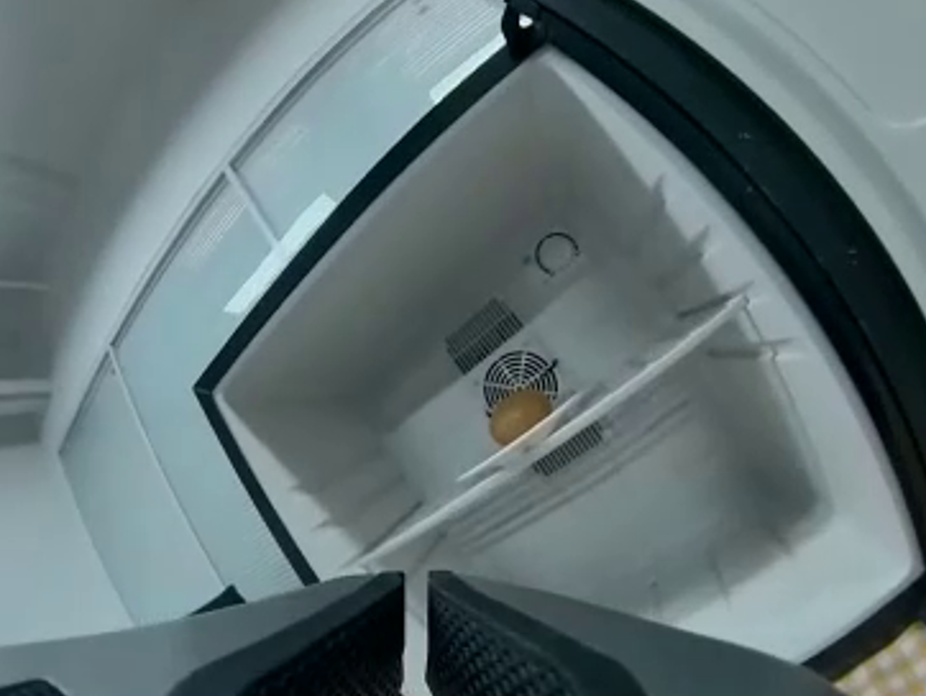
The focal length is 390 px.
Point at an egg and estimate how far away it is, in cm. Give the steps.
Pixel: (520, 413)
Endpoints: (492, 433), (543, 394)
Span in the image = sqrt((543 - 492)^2 + (433 - 394)^2) = 64 px
True span: about 5.4 cm
Distance from the camera = focal length * true span / span in the image = 390 * 5.4 / 64 = 32.9 cm
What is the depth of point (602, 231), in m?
0.358
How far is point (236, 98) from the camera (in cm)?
129.9
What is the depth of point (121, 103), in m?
1.574
